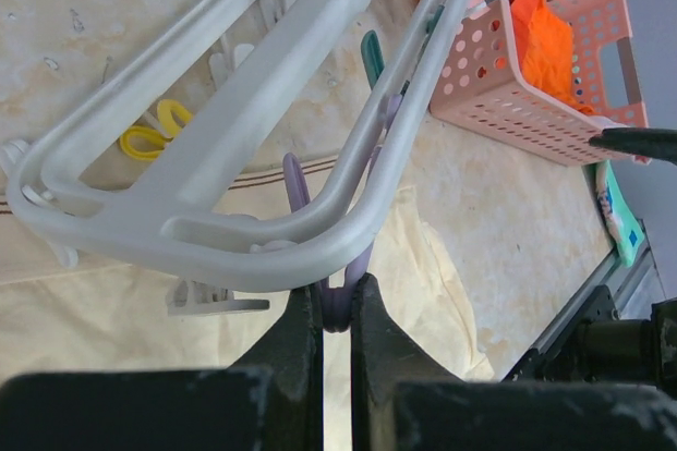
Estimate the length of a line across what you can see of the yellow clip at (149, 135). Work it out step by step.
True size ≈ 3.4 cm
Opposite edges: (129, 156), (180, 105)
Apparent size = √((180 − 129)² + (156 − 105)²) = 72 px
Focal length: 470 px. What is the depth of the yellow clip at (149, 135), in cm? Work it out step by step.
Distance = focal length × true size ÷ apparent size = 470 × 3.4 ÷ 72 = 22.2 cm
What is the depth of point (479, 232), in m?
0.403
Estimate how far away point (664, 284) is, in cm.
70.1
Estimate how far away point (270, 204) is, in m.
0.266
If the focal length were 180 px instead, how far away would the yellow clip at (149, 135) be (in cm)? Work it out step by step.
Distance = focal length × true size ÷ apparent size = 180 × 3.4 ÷ 72 = 8.5 cm
